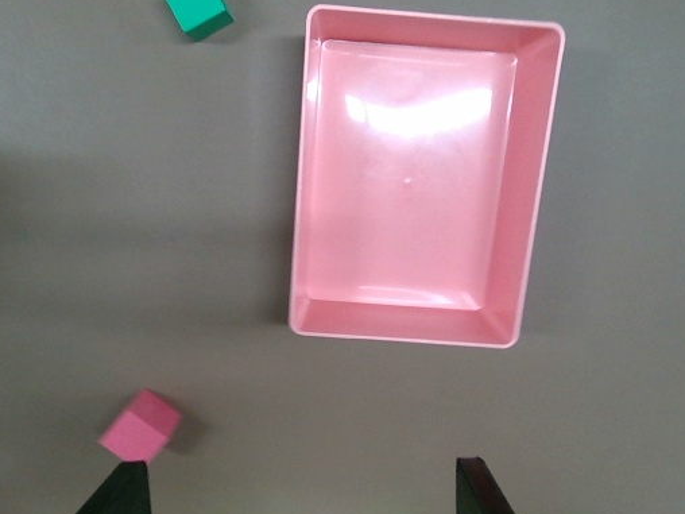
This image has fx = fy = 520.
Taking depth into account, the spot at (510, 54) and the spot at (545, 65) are 7.0 centimetres apart.
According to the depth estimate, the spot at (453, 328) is 59.0 centimetres from the camera.
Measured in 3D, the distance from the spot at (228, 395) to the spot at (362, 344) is 18.6 centimetres.
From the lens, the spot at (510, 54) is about 58.0 centimetres away.
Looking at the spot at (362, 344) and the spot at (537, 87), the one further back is the spot at (362, 344).
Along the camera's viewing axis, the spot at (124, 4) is 56.9 centimetres out.
